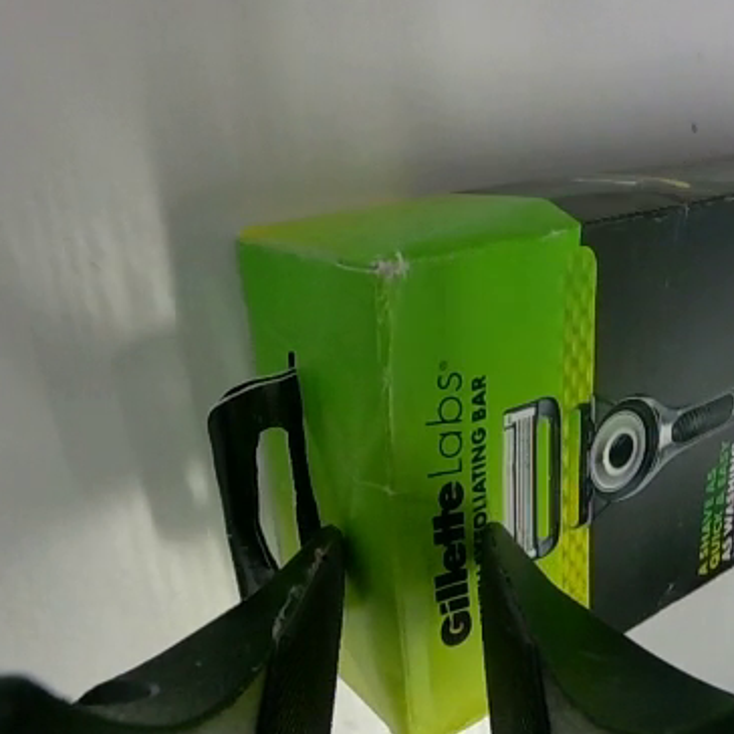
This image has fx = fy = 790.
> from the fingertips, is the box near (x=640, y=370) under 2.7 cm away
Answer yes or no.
No.
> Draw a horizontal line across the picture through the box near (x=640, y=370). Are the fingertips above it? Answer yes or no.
No.
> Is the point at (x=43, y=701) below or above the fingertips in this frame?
Below.
